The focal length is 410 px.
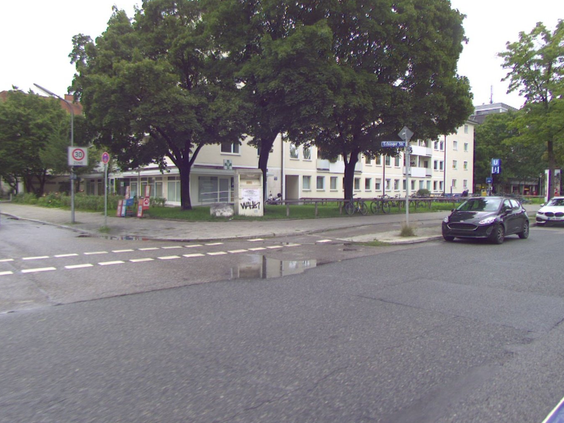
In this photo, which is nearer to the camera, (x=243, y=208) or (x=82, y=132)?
(x=243, y=208)

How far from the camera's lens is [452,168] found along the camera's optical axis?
65398 millimetres

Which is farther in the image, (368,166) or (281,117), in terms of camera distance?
(368,166)

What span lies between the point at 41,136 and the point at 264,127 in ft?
106

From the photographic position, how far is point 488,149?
241 feet

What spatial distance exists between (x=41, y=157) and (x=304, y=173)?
82.6ft

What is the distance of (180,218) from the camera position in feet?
60.0

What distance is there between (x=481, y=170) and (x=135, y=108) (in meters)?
79.2

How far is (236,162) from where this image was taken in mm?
34995

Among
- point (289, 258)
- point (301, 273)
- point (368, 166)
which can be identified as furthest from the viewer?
point (368, 166)

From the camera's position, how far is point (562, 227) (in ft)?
63.3

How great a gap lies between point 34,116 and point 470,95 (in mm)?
40529

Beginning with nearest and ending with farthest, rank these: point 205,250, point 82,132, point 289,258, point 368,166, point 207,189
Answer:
point 289,258, point 205,250, point 82,132, point 207,189, point 368,166

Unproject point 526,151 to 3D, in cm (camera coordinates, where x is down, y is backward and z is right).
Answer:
(-991, -7317, 4157)

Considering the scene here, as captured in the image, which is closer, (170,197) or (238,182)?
(238,182)

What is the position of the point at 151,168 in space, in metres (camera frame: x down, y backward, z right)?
(-3.75, -36.39, -11.81)

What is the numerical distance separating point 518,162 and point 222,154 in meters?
61.4

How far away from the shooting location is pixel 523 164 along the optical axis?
2926 inches

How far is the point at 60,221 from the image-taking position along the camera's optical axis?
62.1 ft

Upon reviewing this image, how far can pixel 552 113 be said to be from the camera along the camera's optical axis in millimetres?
26416

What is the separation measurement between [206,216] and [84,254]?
855 centimetres

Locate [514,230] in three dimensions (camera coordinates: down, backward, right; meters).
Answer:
(0.58, -13.98, 7.50)

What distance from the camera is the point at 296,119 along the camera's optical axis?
17170mm
